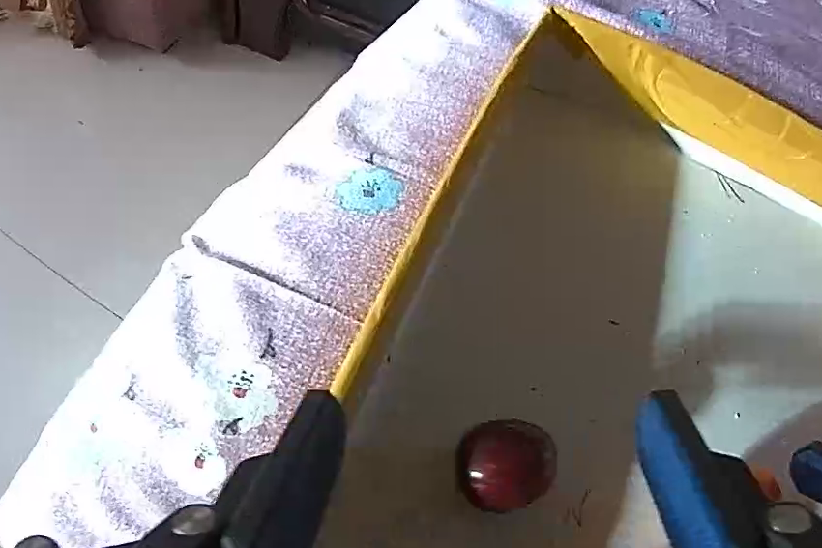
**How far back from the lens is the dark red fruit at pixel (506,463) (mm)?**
141 mm.

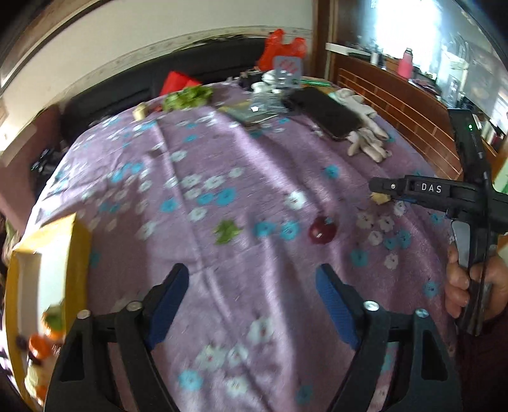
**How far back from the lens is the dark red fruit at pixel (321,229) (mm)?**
182 mm.

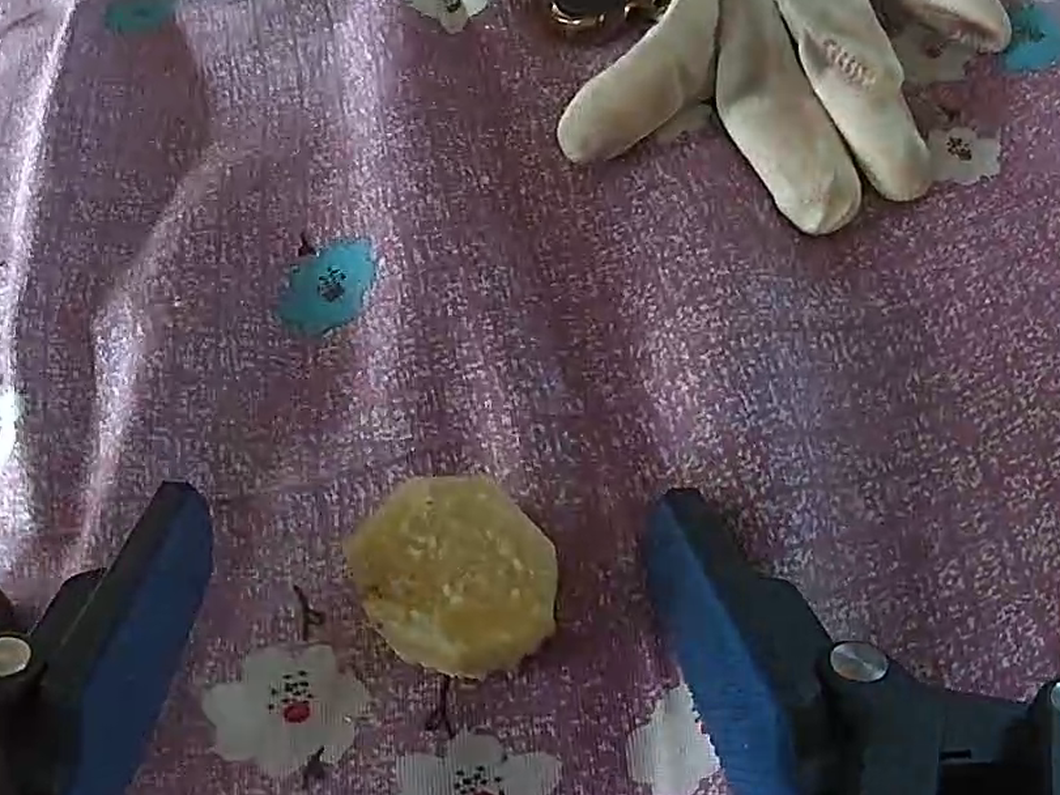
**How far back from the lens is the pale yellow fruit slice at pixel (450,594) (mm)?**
107 mm.

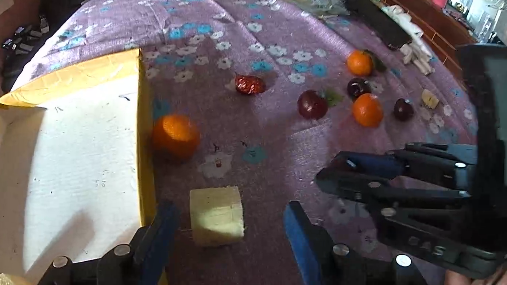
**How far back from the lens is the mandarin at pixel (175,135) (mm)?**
150 mm.

